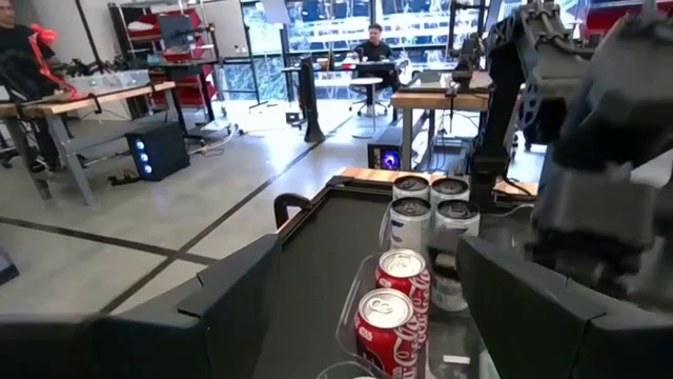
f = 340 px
[request] Assuming the silver-white can at [410, 185] and the red soda can at [386, 324] were identical in real size, which would cover fewer pixels, the silver-white can at [410, 185] or the red soda can at [386, 324]?
[reply] the silver-white can
[request] Sorting items by how far they are from the camera, farthest first, does the silver-white can at [410, 185] come after the red soda can at [386, 324]?
[reply] no
